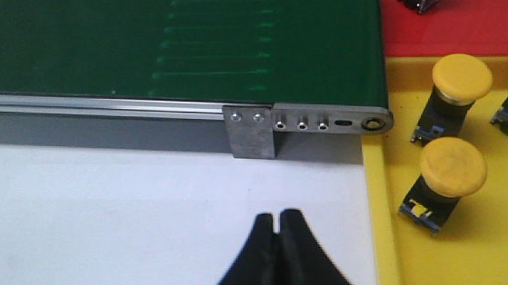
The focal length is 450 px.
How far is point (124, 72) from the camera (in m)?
0.315
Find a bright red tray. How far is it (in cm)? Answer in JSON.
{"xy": [503, 5], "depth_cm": 43.1}
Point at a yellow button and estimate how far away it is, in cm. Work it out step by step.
Position in the image: (453, 164)
Endpoints: (421, 167), (486, 167)
Span in pixels = 486 - 421 = 65 px
Real span ~ 3.7 cm
Distance from the camera = focal length * real span / span in pixels = 450 * 3.7 / 65 = 25.6 cm
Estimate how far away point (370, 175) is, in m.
0.312
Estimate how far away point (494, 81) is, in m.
0.375
